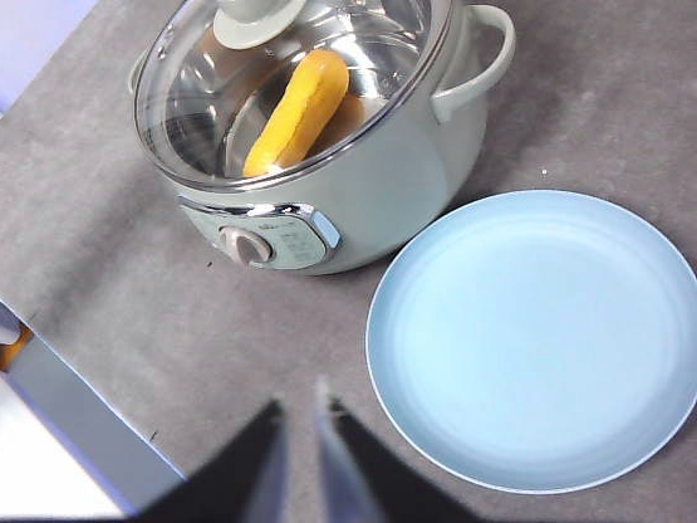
the plate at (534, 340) forward separation from fingertips along the tool axis: 8.6 inches
the corn forward separation from fingertips along the tool axis: 13.3 inches
the plate left-right relation to gripper: Right
the corn in-plane TCP correction: Left by 0.2 inches / up by 1.9 inches
